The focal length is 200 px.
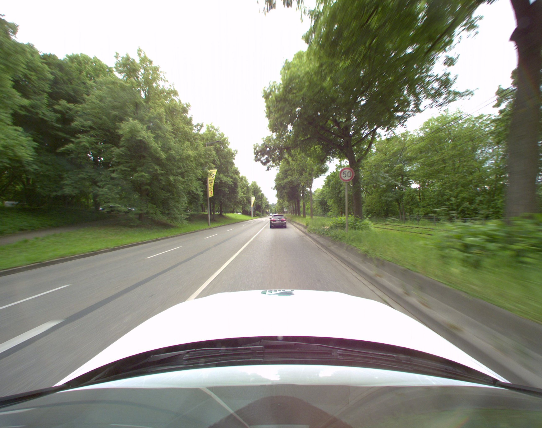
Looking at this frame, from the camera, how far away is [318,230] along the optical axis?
477 inches

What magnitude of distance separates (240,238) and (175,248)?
4.08 metres

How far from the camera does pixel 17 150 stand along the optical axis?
31.1ft

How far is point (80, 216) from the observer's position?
20.1 metres

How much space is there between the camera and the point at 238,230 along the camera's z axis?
63.2 feet

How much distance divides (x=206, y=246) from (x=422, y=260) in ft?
27.9

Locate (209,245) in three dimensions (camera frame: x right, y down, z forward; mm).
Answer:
(-3227, 1584, 9935)

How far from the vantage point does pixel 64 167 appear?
16550 millimetres

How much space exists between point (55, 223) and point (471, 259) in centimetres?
2410

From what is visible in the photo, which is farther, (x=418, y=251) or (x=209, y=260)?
(x=209, y=260)

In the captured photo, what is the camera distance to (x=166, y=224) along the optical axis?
74.5 ft

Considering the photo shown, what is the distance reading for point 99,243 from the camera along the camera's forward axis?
10.7 metres

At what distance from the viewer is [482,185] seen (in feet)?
57.0

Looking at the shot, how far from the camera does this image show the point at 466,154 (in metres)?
20.3

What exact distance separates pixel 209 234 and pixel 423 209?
2498 cm

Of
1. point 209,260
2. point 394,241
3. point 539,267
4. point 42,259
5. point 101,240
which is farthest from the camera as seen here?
point 101,240

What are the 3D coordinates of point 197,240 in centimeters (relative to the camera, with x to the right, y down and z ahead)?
(-469, 166, 1230)

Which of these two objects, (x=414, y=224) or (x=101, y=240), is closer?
(x=101, y=240)

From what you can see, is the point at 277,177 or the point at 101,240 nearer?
the point at 101,240

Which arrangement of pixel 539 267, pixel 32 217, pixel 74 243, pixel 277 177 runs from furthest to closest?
pixel 277 177
pixel 32 217
pixel 74 243
pixel 539 267

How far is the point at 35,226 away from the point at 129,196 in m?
6.00

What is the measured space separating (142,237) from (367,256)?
44.8ft

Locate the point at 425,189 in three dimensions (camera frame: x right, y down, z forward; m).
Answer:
(17.71, -2.67, 23.89)
